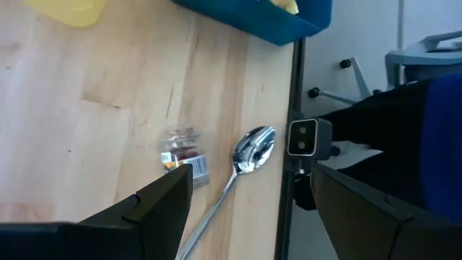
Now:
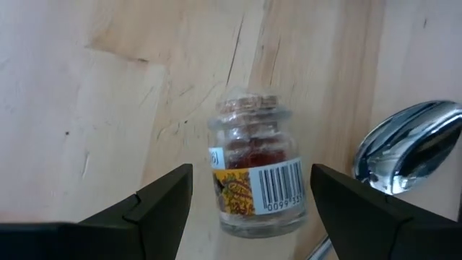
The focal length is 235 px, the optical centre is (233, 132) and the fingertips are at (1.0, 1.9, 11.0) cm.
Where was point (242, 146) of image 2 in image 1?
[177, 151]
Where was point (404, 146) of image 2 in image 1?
[251, 148]
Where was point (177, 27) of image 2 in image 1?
[136, 89]
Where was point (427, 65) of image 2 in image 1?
[262, 109]
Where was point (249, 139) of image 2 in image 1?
[181, 147]
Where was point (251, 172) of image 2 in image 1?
[183, 162]
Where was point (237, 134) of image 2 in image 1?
[175, 146]
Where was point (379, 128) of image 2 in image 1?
[242, 139]
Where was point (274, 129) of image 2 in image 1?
[193, 142]
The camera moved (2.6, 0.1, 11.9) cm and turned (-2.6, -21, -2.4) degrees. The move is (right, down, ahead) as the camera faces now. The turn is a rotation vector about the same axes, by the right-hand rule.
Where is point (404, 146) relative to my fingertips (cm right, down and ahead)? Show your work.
Match in image 1: (251, 148)
Lens distortion: small
Without the rotation = (251, 148) rotated by (2.6, 21, 2.4) degrees = (344, 141)
Disparity in x = 344 - 404 = -60 px
Pixels from centre = 344 - 233 = 111 px
Depth = (focal length * move right - pixels from centre * move ahead) / disparity = (235 * 2.6 - 111 * 11.9) / (-60) = (611 - 1320.9) / (-60) = -709.9 / (-60) = 11.8 cm
Right of the camera = (x - centre x) * depth / focal length = (404 - 233) * 11.8 / 235 = 8.6 cm
Down from the camera = (y - centre y) * depth / focal length = (146 - 132) * 11.8 / 235 = 0.7 cm
Offset = (right, down, depth) - fingertips = (8.6, 0.7, 11.8) - (1.0, 1.9, 11.0) = (7.6, -1.2, 0.8) cm
Would closing now pinch that exact spot? no
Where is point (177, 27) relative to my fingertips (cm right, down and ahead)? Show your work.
Match in image 1: (136, 89)
Lens distortion: small
Without the rotation = (136, 89) rotated by (2.6, 21, 2.4) degrees = (229, 79)
Disparity in x = 229 - 177 = 52 px
Pixels from centre = 229 - 233 = -4 px
Depth = (focal length * move right - pixels from centre * move ahead) / disparity = (235 * 2.6 - (-4) * 11.9) / 52 = (611 - (-47.6)) / 52 = 658.6 / 52 = 12.7 cm
Right of the camera = (x - centre x) * depth / focal length = (177 - 233) * 12.7 / 235 = -3.0 cm
Down from the camera = (y - centre y) * depth / focal length = (27 - 132) * 12.7 / 235 = -5.7 cm
Offset = (right, down, depth) - fingertips = (-3.0, -5.7, 12.7) - (1.0, 1.9, 11.0) = (-4.0, -7.6, 1.7) cm
Would closing now pinch that exact spot? no
